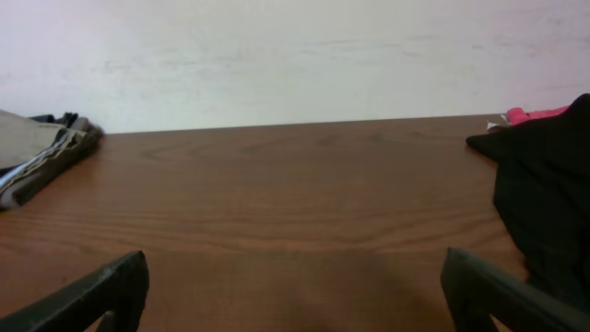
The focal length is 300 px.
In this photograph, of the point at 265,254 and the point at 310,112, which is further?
the point at 310,112

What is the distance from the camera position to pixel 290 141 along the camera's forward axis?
0.546 meters

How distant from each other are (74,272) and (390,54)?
553mm

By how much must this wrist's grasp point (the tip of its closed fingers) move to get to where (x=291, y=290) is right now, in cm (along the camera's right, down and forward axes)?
(0.0, 8.3, 18.7)

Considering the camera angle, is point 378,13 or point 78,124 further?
point 78,124

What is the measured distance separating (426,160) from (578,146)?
192 mm

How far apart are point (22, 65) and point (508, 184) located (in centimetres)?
86.8

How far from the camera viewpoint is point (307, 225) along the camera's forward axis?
355mm

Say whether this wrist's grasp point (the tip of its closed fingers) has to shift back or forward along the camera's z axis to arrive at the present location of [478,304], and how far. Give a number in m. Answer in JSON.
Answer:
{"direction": "back", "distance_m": 0.021}

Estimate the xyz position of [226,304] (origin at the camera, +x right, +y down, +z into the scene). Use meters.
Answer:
(-0.061, 0.129, 0.274)

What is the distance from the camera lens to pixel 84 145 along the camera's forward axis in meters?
0.561

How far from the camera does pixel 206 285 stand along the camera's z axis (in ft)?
0.965

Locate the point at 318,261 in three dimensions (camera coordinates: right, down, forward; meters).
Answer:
(0.027, 0.100, 0.308)

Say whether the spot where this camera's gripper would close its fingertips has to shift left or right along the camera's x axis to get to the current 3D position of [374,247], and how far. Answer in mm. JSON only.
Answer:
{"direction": "right", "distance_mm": 88}

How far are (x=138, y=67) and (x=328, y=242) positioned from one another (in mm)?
495

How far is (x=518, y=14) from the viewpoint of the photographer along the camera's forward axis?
0.478m

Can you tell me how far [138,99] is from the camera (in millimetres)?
607

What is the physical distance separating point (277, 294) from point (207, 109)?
432mm

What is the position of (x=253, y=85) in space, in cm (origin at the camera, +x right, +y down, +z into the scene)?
(-7.5, -15.2, 57.2)

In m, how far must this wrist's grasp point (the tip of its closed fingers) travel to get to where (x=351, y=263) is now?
0.225

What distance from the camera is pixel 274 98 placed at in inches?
22.90

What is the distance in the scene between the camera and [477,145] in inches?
18.61

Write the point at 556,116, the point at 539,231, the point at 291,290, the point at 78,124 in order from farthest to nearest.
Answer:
the point at 78,124 > the point at 556,116 > the point at 539,231 > the point at 291,290

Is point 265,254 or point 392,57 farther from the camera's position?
point 392,57

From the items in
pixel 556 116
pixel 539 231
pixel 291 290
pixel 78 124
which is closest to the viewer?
pixel 291 290

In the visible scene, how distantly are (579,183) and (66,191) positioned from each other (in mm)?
714

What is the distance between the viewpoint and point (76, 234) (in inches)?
14.78
